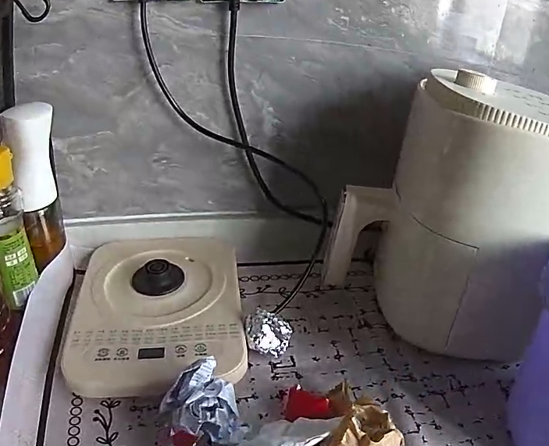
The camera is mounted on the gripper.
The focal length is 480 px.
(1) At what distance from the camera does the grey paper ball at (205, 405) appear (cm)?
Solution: Around 33.3 centimeters.
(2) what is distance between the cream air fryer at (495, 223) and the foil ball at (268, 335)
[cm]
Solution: Around 22.2 centimeters.
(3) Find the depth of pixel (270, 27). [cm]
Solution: Around 48.7 centimeters.
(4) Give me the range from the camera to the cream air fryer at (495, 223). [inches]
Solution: Around 14.6 inches.
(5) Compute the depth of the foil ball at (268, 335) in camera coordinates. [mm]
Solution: Around 425 millimeters.
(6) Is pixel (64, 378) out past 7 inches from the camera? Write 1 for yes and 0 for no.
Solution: 1
